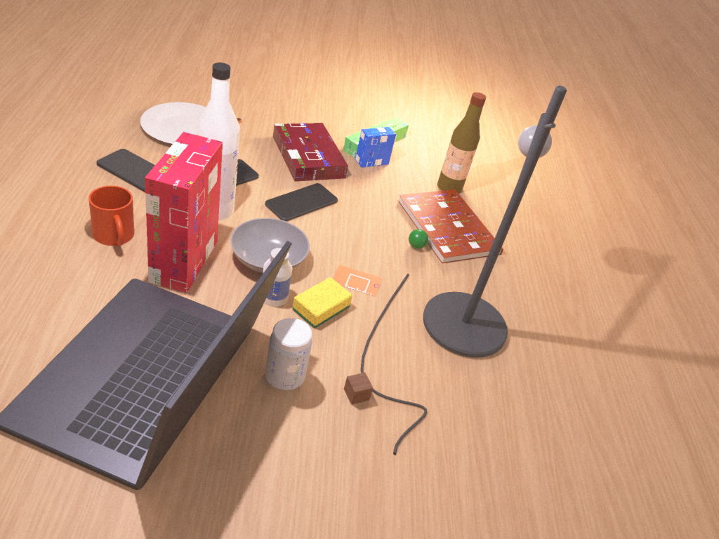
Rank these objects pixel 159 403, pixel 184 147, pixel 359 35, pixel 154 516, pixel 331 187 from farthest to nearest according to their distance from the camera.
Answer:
pixel 359 35
pixel 331 187
pixel 184 147
pixel 159 403
pixel 154 516

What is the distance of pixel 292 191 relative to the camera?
1.407 metres

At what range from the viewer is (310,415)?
100.5 cm

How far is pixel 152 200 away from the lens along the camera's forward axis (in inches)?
40.64

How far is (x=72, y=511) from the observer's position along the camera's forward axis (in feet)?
2.736

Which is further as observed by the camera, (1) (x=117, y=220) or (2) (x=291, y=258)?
(2) (x=291, y=258)

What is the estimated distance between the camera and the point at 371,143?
1.504 meters

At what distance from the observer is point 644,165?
1.797 metres

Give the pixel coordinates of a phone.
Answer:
(300,201)

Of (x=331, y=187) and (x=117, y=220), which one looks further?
(x=331, y=187)

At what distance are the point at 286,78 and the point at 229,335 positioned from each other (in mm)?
1106

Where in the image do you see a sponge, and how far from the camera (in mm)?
[321, 302], 1143 mm

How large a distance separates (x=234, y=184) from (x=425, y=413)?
1.863 feet

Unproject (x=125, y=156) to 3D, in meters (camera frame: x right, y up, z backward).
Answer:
(-0.486, 0.235, -1.394)

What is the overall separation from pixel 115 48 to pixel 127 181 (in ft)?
1.971

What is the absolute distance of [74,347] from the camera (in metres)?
1.006

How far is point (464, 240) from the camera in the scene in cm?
137.6

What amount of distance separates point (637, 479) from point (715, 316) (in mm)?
505

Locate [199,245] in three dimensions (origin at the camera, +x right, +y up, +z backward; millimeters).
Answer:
(-272, 41, -1146)
